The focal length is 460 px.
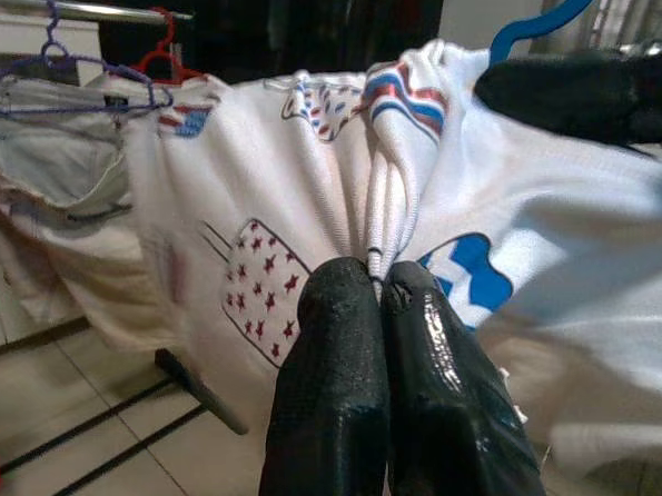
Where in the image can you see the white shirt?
(555, 259)

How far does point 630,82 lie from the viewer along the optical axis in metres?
0.134

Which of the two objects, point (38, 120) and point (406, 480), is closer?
point (406, 480)

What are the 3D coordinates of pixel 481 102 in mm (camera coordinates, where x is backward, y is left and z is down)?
(-152, -51, -49)

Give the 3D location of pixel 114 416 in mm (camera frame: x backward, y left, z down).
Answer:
(-998, 480, 374)

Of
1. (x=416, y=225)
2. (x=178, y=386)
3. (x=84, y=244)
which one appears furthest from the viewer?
(x=178, y=386)

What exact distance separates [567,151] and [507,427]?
103 millimetres

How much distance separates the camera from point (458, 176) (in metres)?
0.129

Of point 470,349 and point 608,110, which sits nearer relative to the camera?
point 470,349

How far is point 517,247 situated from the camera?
0.396ft

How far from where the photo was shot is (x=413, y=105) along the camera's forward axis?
13.6cm

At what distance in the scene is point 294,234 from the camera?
0.127 m

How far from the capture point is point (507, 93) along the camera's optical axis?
14.8 cm

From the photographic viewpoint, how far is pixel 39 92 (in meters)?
0.724

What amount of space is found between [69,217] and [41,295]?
201 mm

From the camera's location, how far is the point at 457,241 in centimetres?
11.4

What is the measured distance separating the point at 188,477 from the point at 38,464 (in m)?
0.293
